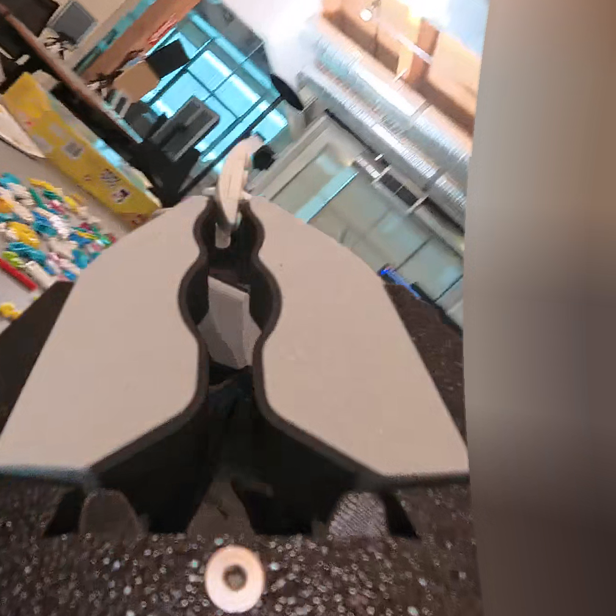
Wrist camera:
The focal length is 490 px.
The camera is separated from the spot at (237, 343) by 20.0 centimetres.
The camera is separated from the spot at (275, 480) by 8.3 centimetres.
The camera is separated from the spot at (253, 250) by 11.5 centimetres.
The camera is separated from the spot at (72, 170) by 68.7 centimetres.
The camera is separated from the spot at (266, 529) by 26.6 centimetres.
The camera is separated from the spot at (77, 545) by 5.3 centimetres.
